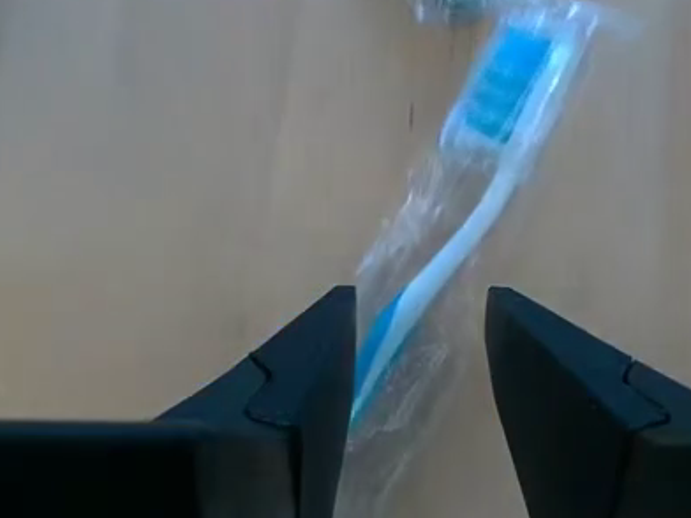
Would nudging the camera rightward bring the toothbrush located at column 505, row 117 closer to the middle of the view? Yes.
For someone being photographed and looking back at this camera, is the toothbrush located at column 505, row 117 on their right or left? Left.
